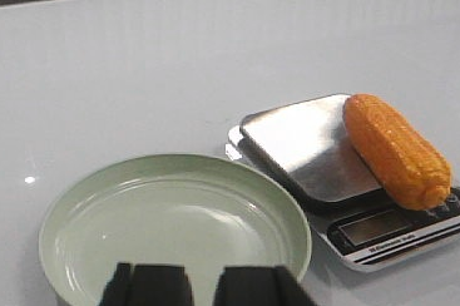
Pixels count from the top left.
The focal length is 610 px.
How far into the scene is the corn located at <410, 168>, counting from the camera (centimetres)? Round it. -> Approx. 45 centimetres
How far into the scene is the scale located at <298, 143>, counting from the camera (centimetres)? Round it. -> Approx. 54 centimetres
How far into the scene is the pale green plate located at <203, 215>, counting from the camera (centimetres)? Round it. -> Approx. 50 centimetres
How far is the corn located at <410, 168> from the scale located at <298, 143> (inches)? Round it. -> Approx. 4 inches
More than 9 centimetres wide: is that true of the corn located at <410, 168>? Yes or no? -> No
